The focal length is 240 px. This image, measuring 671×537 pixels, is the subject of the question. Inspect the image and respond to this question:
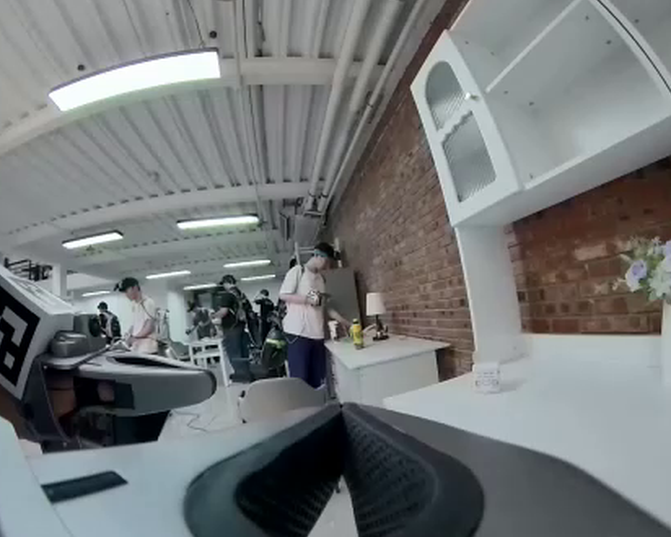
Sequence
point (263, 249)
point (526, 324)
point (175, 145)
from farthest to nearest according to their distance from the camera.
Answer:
point (263, 249) → point (175, 145) → point (526, 324)

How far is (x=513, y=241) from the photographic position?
2.901 feet

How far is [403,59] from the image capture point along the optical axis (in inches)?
54.16

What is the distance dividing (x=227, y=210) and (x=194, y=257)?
1240 millimetres

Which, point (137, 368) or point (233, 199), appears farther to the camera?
point (233, 199)

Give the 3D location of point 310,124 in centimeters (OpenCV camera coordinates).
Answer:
(-27.4, -153.4, 243.0)

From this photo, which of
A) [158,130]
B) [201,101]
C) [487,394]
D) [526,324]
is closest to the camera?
[487,394]

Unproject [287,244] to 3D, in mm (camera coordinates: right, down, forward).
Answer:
(-910, -452, 4623)

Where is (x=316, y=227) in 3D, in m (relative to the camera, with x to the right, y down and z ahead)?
(-0.335, -0.743, 4.363)

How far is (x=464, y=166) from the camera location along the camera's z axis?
2.353 ft

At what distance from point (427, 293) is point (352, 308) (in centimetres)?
134.8

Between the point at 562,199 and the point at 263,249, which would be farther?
the point at 263,249

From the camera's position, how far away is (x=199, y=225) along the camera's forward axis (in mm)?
3510

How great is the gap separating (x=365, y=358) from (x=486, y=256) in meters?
0.863

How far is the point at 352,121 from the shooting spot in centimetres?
192.1

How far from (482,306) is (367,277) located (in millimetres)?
1931

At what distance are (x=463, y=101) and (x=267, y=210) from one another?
4040 millimetres

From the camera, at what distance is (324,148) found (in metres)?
2.270

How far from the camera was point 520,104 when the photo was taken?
602 millimetres

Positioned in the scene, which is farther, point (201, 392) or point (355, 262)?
point (355, 262)

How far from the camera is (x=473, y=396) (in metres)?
0.557

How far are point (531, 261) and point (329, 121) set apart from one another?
1.813 meters

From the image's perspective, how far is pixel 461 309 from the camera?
124.9 centimetres
